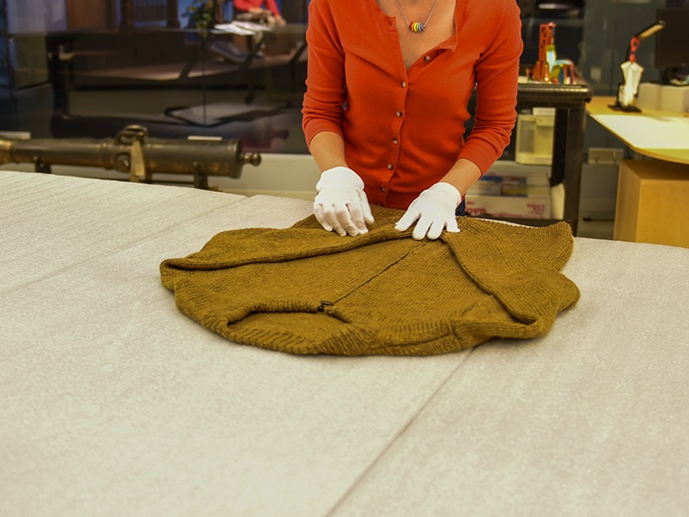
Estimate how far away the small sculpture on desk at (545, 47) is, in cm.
395.3
